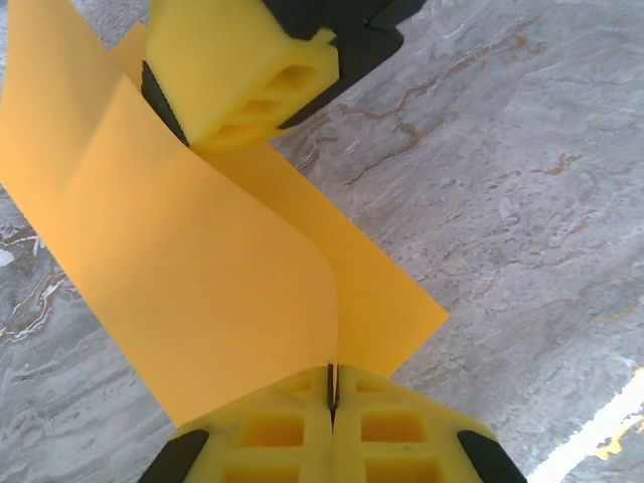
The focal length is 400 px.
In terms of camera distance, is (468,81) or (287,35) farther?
(468,81)

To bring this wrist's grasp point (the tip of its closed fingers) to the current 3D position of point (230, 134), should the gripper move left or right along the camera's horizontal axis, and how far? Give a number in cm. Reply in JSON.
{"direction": "left", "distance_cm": 2.5}

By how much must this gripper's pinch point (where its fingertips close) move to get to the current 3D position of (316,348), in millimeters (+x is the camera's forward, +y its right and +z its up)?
(44, -5, -2)

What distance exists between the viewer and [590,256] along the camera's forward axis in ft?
0.415

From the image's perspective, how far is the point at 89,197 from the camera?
0.544 feet

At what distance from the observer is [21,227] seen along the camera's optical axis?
0.177 m

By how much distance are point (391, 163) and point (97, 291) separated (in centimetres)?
12.8

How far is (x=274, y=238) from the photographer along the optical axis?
0.148 m

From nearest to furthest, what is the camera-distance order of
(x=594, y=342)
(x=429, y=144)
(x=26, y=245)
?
(x=594, y=342)
(x=429, y=144)
(x=26, y=245)

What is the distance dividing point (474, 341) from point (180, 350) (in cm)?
10.5

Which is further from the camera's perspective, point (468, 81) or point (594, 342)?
point (468, 81)

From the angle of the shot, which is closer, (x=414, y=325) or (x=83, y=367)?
(x=414, y=325)

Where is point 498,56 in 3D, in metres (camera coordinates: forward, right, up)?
(0.145, 0.063, 0.069)

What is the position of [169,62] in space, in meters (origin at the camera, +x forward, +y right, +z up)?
(0.090, -0.036, 0.041)

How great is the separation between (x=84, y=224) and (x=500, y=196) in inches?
6.51

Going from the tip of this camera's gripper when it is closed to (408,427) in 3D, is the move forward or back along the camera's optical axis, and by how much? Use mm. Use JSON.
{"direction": "back", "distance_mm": 24}

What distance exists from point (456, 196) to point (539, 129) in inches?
1.47

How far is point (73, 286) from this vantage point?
0.166m

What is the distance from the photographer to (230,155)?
0.526 feet

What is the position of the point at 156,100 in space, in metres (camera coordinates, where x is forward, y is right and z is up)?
(0.099, -0.043, 0.036)

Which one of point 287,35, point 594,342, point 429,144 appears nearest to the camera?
point 287,35

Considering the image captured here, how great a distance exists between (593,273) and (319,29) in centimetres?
11.6

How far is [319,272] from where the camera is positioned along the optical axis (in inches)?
5.65

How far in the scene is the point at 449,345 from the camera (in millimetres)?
131

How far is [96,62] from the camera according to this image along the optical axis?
6.79 inches

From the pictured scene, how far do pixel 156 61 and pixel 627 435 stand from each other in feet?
0.545

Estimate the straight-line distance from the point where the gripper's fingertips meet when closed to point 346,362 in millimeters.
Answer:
44
